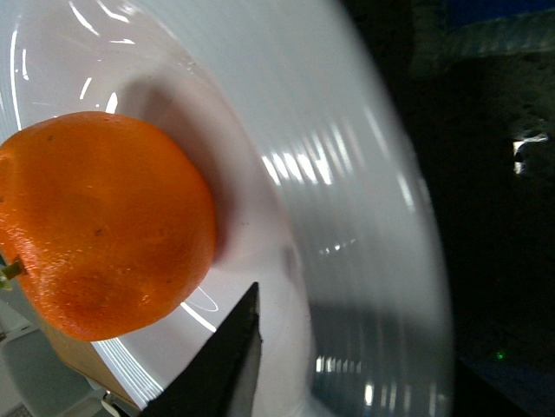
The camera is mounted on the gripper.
Guess how far pixel 168,271 is from the lens. Reply in plain English. -> The depth is 96 millimetres.
I need to know which is nearer the camera, pixel 173,243 or pixel 299,337. Reply in plain English. -> It's pixel 173,243.
Which sits closer to the camera, pixel 273,272 or pixel 30,136, in this frame? Reply in plain English. -> Pixel 30,136, I think.
Does pixel 327,255 fall at a range of less than 30 millimetres from the camera? (yes/no) -> No
How far does the camera sit from pixel 397,20? Reply in plain English. -> About 65 millimetres from the camera.
Distance from pixel 173,243 to pixel 168,271? Reply in plain English. -> They're about 8 millimetres apart.
